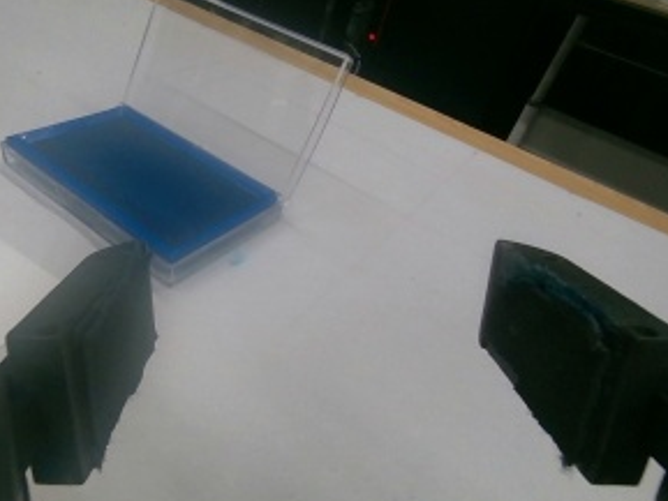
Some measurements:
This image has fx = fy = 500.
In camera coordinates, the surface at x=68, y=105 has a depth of 33.3 cm.
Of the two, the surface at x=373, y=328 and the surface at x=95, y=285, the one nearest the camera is the surface at x=95, y=285.
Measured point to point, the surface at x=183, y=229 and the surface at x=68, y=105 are 17.2 cm apart.
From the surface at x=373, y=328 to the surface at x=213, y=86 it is 17.3 cm.
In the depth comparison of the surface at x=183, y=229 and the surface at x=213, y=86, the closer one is the surface at x=183, y=229.
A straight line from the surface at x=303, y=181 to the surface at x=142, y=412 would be 19.4 cm long.
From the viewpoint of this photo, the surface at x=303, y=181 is 33.2 cm away.
